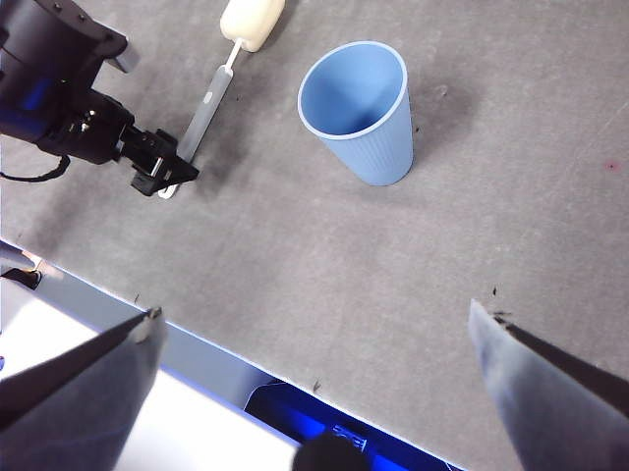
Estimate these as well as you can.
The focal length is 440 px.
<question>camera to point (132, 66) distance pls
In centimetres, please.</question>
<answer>about 38.0 centimetres</answer>
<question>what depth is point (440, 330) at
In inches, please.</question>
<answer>about 13.7 inches</answer>
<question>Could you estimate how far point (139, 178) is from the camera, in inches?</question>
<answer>about 16.7 inches</answer>
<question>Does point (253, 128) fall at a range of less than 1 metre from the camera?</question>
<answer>yes</answer>
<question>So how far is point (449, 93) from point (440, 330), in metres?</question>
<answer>about 0.217 metres</answer>
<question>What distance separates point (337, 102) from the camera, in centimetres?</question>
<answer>about 37.0 centimetres</answer>
